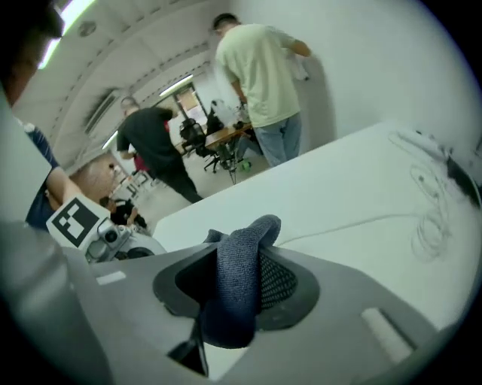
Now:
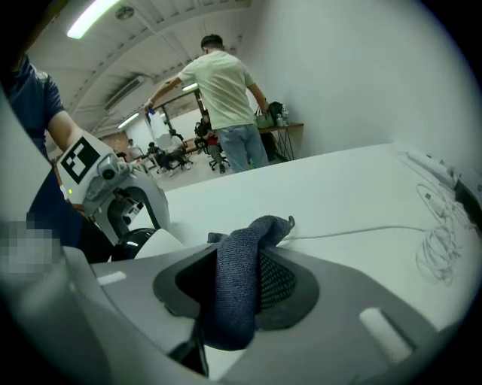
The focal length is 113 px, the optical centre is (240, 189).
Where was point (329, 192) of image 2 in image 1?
[324, 192]
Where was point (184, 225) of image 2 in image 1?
hidden
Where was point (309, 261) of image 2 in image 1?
on the gripper
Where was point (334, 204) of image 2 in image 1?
[329, 203]
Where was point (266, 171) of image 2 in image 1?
[261, 177]
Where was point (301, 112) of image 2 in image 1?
hidden
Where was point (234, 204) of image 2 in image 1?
[243, 216]
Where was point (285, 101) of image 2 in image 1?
hidden
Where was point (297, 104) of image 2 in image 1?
hidden
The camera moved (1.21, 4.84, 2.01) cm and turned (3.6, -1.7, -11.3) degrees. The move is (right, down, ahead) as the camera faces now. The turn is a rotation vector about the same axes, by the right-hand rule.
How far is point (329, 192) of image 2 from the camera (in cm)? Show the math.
In image 1: (324, 192)
Lens distortion: too large to triangulate
Depth ≈ 18.5 cm
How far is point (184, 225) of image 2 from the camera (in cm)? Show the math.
In image 1: hidden, so can't triangulate
Depth ≈ 21.4 cm
